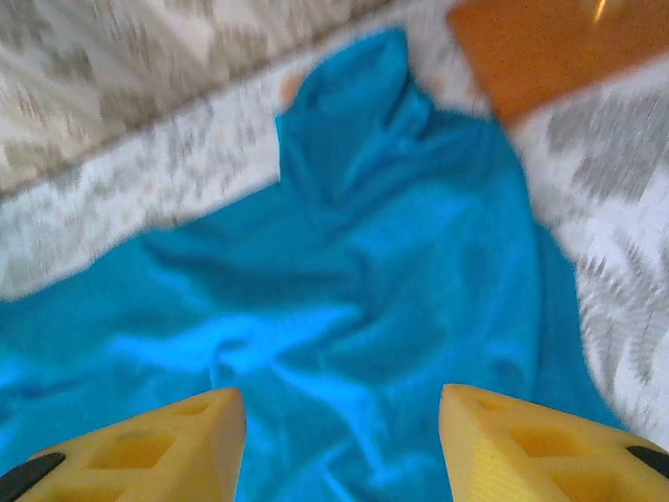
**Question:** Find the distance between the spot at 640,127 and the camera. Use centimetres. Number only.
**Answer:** 29.6

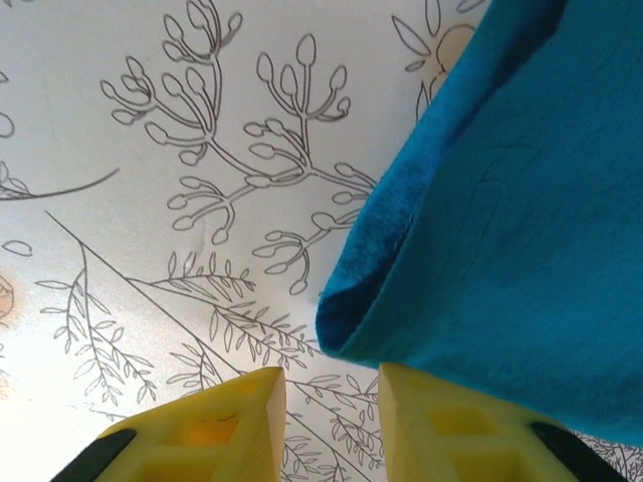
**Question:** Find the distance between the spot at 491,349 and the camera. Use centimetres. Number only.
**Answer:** 10.7

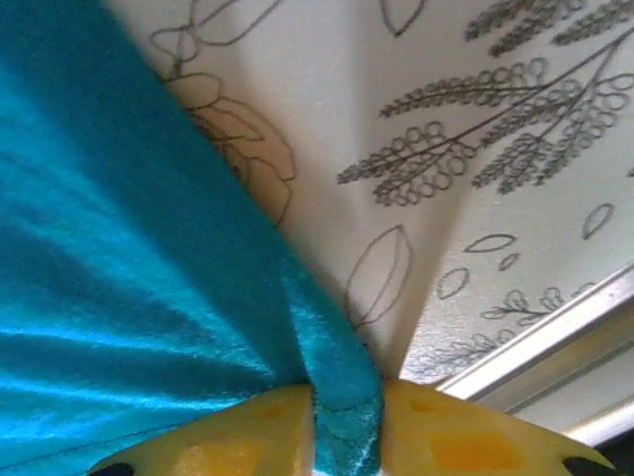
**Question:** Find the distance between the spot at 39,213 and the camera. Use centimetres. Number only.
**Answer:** 6.6

